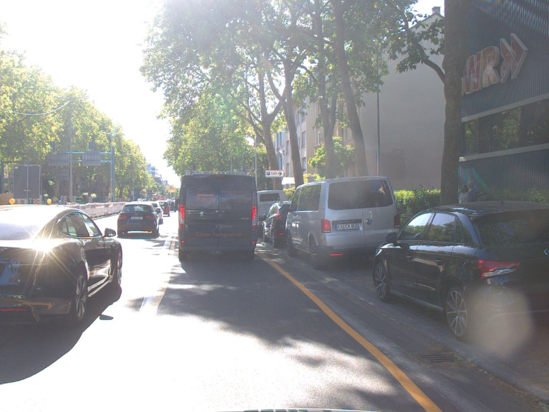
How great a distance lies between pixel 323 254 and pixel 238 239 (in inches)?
103

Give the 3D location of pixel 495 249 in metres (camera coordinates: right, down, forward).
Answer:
(2.32, 0.44, 5.89)

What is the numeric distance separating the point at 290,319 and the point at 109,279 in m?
3.36

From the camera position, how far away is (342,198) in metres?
12.0

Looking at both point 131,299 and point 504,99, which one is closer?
point 131,299

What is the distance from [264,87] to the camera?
3646 centimetres

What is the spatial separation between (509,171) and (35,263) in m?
20.8

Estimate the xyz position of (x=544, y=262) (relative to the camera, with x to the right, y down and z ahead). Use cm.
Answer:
(276, 55, 577)

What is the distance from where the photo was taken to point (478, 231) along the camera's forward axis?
6.17 m

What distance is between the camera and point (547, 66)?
66.5ft

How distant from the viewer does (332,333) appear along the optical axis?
6544 mm

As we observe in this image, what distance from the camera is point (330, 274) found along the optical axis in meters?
11.7

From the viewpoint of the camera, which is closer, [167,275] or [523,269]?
[523,269]

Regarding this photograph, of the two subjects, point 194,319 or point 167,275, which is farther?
point 167,275

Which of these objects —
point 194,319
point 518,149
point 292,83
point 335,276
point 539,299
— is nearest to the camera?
point 539,299

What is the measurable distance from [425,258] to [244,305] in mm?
2774

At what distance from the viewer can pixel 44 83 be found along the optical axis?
58239mm

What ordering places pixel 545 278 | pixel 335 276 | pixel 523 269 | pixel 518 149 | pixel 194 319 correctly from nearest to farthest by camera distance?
pixel 523 269, pixel 545 278, pixel 194 319, pixel 335 276, pixel 518 149

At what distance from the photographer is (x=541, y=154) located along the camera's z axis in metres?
20.6

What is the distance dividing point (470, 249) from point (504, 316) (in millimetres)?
776

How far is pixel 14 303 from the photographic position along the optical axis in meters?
5.56

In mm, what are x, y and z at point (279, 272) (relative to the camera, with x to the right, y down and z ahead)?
(104, 1390, 12208)

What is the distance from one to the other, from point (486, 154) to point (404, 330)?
63.2 feet
